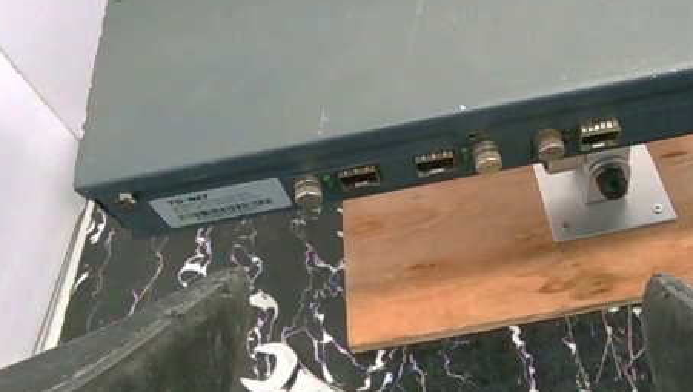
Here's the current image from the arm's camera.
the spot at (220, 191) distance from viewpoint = 10 inches.
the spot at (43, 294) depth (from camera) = 27 inches.
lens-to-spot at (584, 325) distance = 19 inches.
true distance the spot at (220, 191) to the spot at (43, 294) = 19 inches.
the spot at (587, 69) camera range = 9 inches.
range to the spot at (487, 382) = 19 inches.
